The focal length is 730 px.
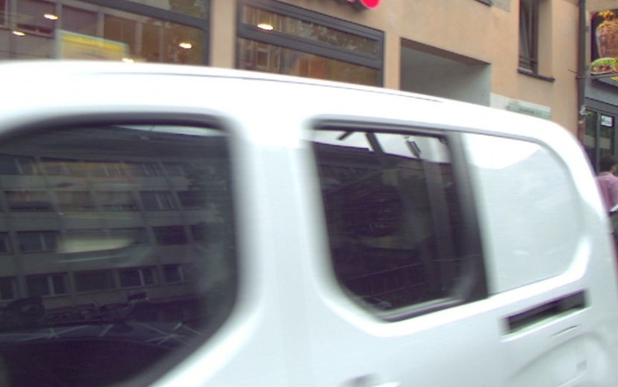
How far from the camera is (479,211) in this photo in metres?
2.35

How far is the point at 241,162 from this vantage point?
4.99 feet

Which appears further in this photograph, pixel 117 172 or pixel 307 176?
pixel 307 176

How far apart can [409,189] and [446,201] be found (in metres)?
0.11

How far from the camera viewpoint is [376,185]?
1.94m

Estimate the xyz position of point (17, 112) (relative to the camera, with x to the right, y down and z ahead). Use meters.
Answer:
(-0.54, -0.14, 1.29)

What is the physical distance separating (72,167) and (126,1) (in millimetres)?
346

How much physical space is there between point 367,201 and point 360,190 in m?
0.35

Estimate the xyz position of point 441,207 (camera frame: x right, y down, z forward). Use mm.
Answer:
(370, 38, 2162)

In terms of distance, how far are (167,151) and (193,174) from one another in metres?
0.07

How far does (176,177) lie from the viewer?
4.70ft

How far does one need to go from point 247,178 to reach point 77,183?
16.7 inches

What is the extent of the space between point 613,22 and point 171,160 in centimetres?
1171

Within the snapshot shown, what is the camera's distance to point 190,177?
146cm

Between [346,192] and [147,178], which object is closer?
[147,178]

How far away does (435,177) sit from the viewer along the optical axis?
7.15ft

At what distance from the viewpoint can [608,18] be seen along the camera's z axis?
38.7ft

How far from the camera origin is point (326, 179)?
1.79m

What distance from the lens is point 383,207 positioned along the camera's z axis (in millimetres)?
2123

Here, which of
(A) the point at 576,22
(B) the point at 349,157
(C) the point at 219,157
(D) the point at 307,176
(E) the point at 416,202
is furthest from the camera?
(A) the point at 576,22

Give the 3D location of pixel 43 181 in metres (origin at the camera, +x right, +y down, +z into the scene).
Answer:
(-0.46, -0.02, 1.21)

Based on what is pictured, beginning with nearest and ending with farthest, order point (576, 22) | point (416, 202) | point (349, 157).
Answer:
point (349, 157) < point (416, 202) < point (576, 22)

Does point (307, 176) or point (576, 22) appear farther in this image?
point (576, 22)
